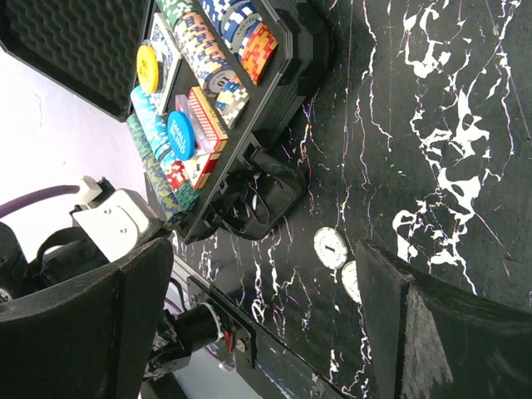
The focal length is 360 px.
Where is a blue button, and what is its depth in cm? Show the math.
Position in the image: (179, 135)
Endpoints: (175, 111), (187, 159)
Apparent size = √((187 − 175)² + (159 − 111)²) = 49 px
Real size ≈ 4.8 cm
Distance from the camera = focal length × real size ÷ apparent size = 360 × 4.8 ÷ 49 = 35.3 cm
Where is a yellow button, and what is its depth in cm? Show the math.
Position in the image: (146, 68)
Endpoints: (147, 44), (147, 92)
Apparent size = 92 − 44 = 48 px
Real size ≈ 5.0 cm
Distance from the camera = focal length × real size ÷ apparent size = 360 × 5.0 ÷ 48 = 37.5 cm
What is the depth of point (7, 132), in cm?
59.1
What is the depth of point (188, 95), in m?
0.374
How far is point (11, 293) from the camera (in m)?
0.251
